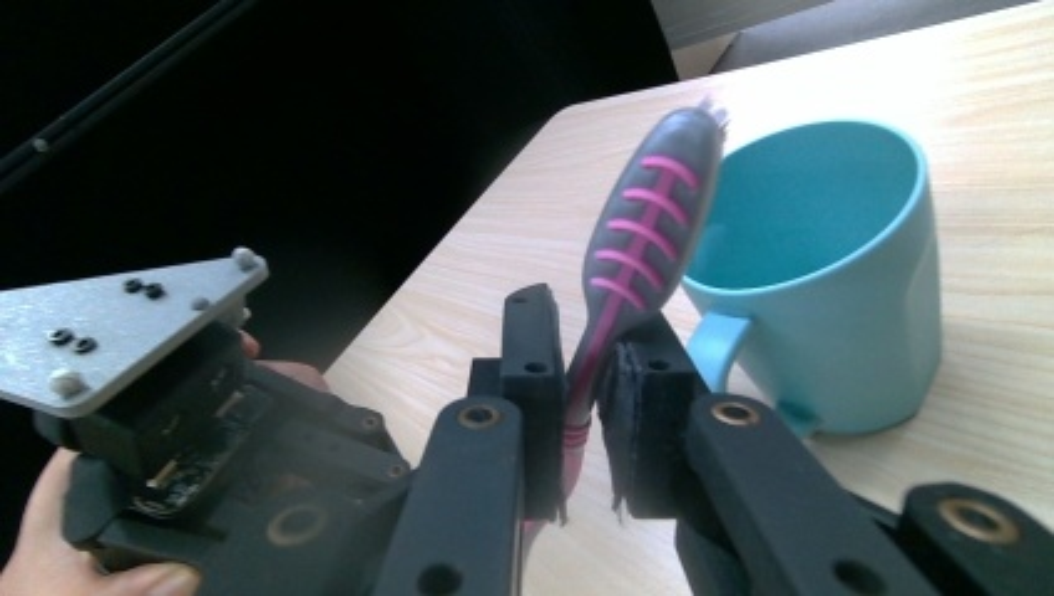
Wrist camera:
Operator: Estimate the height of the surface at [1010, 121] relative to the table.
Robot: around 0.0 inches
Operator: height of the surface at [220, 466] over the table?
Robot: around 6.1 inches
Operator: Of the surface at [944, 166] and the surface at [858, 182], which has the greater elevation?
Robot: the surface at [858, 182]
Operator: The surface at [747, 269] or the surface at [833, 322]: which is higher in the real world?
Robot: the surface at [833, 322]
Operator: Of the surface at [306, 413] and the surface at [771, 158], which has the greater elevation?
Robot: the surface at [306, 413]
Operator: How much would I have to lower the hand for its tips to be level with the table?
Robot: around 6.1 inches
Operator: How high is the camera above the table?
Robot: around 8.8 inches
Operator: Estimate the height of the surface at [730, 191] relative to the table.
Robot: around 3.4 inches
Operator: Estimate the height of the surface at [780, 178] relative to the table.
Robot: around 3.2 inches
